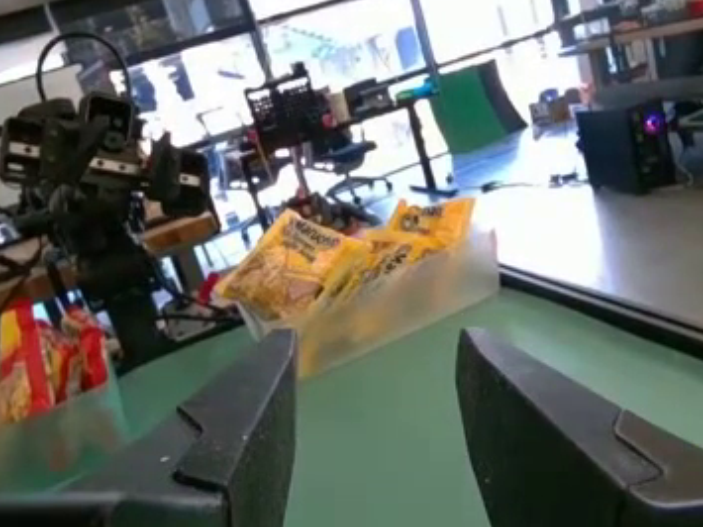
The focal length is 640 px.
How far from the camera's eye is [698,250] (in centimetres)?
264.3

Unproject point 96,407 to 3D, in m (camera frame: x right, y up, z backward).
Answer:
(-0.225, -0.126, -0.559)

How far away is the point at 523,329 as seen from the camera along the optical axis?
1.860 ft

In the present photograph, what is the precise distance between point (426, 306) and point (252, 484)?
0.573m

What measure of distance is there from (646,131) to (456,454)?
348.9 centimetres

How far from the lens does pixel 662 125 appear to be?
347.5 cm

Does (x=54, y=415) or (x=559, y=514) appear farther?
(x=54, y=415)

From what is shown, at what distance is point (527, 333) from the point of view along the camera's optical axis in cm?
55.7

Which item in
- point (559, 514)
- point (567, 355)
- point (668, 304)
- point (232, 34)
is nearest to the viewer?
point (559, 514)

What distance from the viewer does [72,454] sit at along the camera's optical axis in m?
0.554

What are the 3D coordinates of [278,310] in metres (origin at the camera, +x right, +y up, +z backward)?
(-0.069, -0.043, -0.600)

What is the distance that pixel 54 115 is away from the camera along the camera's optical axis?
589mm

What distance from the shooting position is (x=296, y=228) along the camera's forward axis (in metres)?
0.677

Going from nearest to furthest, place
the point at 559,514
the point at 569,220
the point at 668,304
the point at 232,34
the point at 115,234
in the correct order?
1. the point at 559,514
2. the point at 115,234
3. the point at 668,304
4. the point at 569,220
5. the point at 232,34

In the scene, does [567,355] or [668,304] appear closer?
[567,355]

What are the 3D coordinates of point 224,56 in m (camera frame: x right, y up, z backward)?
(-0.906, 1.476, -4.526)

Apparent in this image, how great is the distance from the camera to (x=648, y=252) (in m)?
2.776

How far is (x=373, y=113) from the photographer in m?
4.320

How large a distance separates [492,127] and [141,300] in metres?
4.467

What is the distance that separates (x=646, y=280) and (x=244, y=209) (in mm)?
2510

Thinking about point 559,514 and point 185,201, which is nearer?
point 559,514

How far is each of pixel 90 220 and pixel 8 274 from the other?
1371 mm
